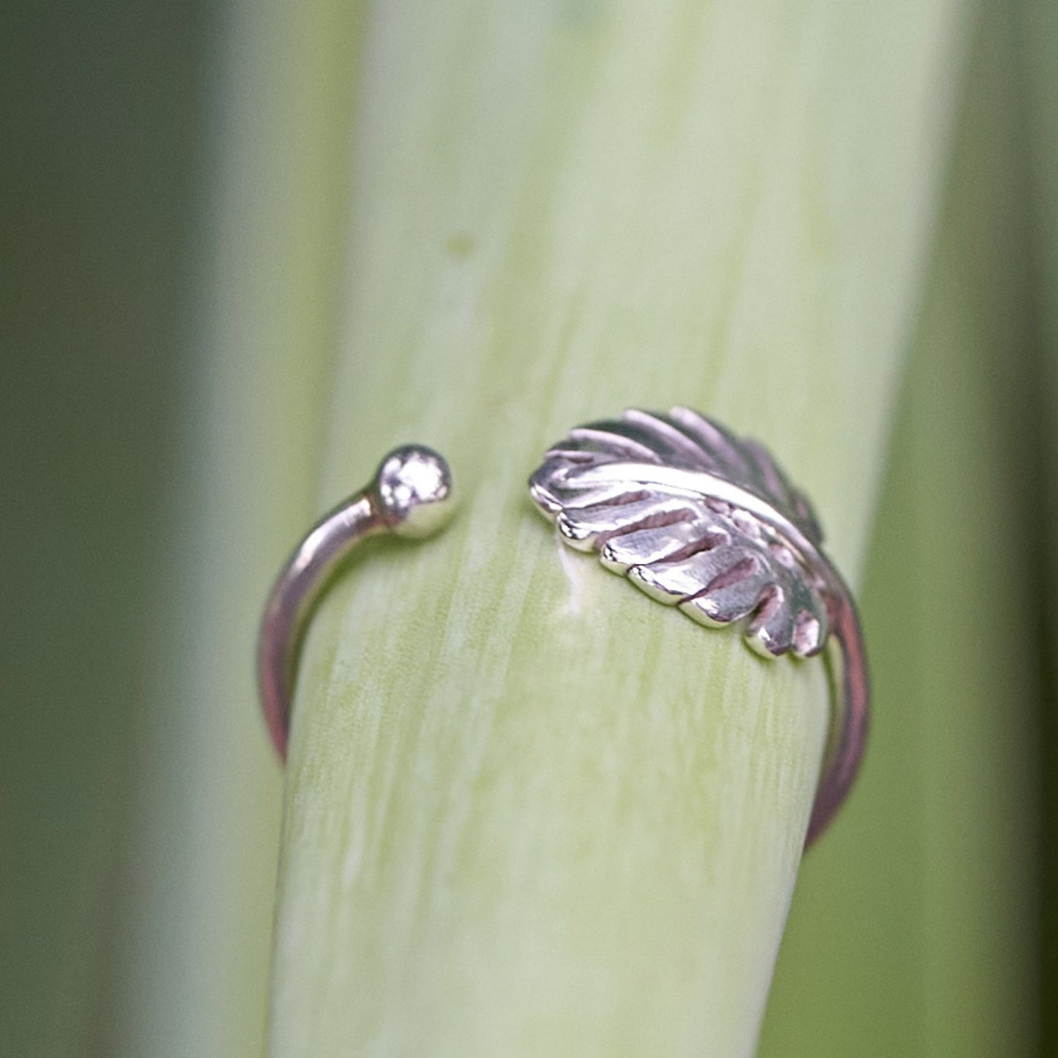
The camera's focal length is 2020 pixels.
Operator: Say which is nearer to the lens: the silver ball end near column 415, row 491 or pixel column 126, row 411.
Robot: The silver ball end near column 415, row 491.
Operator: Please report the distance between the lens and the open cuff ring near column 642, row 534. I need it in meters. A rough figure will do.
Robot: 0.07 m.
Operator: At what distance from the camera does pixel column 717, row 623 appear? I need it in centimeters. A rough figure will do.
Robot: 6 cm.
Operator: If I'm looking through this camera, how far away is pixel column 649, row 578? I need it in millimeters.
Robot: 64 mm.
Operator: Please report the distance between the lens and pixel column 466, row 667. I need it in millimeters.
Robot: 62 mm.
